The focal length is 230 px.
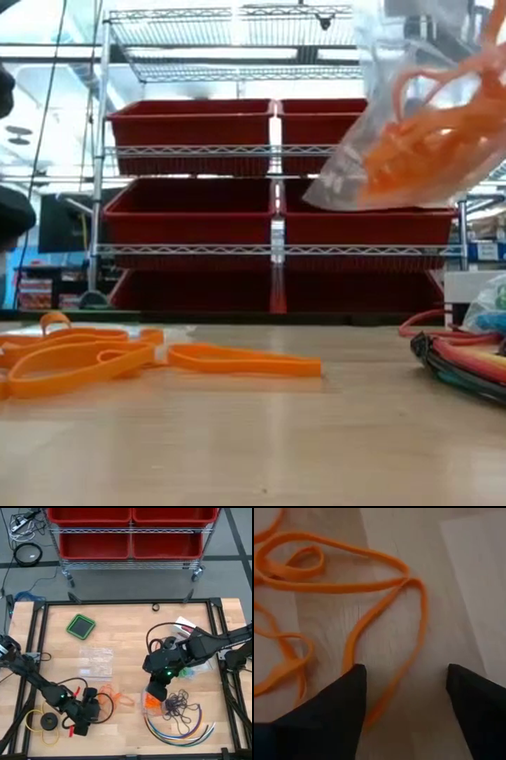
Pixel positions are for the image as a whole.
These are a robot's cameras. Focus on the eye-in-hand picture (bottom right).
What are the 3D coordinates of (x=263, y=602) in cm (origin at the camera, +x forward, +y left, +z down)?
(11.6, 5.9, -1.6)

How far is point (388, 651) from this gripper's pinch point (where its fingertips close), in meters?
0.016

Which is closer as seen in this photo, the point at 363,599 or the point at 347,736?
the point at 347,736

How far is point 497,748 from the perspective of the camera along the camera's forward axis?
0.067 m

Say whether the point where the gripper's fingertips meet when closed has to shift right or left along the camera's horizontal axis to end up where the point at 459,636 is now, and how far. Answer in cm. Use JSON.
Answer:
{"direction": "right", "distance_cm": 2.4}

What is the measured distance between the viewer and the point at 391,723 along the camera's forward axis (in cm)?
10.3

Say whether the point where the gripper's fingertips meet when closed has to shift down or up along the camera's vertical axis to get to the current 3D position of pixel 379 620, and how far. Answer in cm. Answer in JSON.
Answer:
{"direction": "up", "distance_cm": 2.7}

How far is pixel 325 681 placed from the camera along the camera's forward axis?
11.1 cm

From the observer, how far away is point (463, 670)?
0.316 ft

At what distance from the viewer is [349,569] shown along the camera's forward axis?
0.118 meters

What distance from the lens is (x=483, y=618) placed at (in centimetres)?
10.8

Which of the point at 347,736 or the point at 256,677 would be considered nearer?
the point at 347,736

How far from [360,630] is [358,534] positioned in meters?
0.051

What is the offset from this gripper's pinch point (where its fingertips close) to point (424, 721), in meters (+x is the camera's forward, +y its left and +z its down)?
(-0.006, -0.006, 0.020)

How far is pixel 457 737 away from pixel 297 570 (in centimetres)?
11.2

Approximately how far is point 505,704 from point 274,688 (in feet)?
0.327

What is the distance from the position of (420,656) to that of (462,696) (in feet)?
0.094

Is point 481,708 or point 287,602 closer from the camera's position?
point 481,708

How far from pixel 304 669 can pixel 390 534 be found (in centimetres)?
8.2

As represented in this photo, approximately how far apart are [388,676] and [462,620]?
0.045 meters

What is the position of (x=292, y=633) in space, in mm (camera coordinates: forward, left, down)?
(114, 43, -1)

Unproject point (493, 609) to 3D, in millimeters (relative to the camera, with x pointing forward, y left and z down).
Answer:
(108, -55, -12)

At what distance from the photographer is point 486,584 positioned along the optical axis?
0.360 ft

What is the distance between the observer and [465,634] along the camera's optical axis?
109mm

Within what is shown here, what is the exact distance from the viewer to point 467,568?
0.368ft
